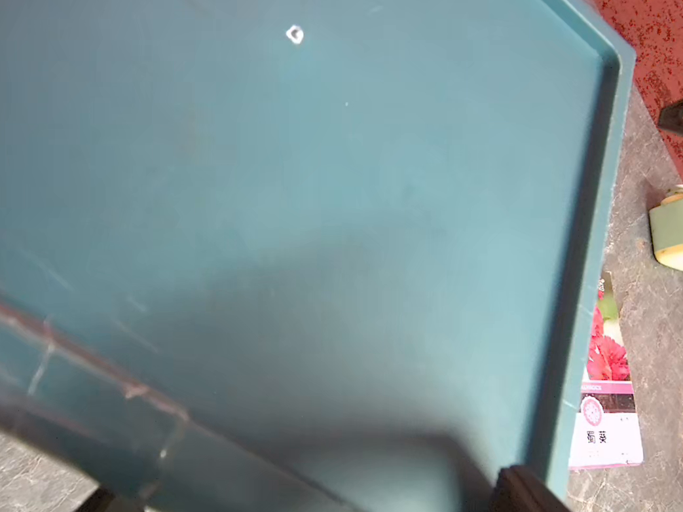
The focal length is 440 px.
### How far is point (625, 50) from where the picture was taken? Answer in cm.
It's roughly 16.8 centimeters from the lens.

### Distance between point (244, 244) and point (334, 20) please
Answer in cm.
It's about 6.6 centimeters.

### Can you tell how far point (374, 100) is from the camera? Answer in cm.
I'd estimate 11.7 centimeters.

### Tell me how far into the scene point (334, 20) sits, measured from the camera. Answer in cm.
About 11.7 centimeters.

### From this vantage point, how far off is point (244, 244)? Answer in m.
0.090 meters, roughly.

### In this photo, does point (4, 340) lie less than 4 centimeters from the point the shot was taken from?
no

